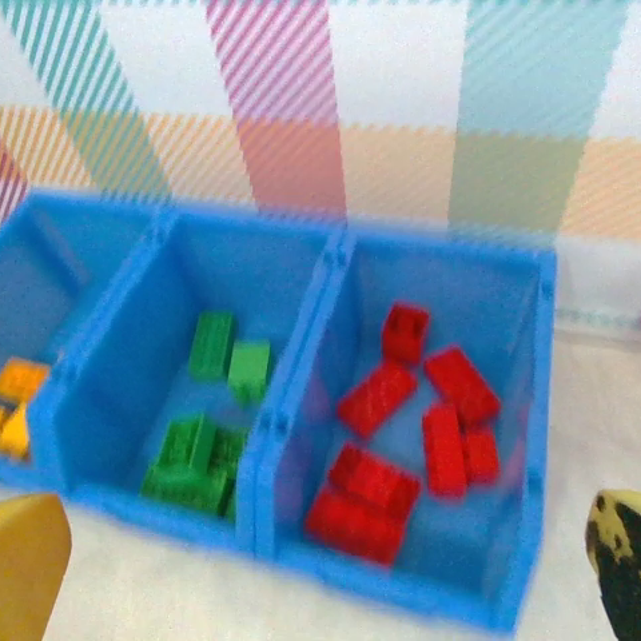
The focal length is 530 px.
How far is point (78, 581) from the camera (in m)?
0.379
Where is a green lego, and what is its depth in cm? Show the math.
Location: (215, 326)
Endpoints: (192, 342), (230, 350)
Apparent size = √((230 − 192)² + (350 − 342)²) = 39 px
True size ≈ 3.6 cm
Distance from the camera = focal length × true size / apparent size = 530 × 3.6 / 39 = 48.9 cm
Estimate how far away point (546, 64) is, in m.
0.326
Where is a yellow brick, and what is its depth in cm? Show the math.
Location: (20, 379)
Endpoints: (8, 401), (28, 361)
Apparent size = √((28 − 8)² + (401 − 361)²) = 45 px
True size ≈ 3.8 cm
Distance from the camera = focal length × true size / apparent size = 530 × 3.8 / 45 = 44.8 cm
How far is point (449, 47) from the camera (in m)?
0.333
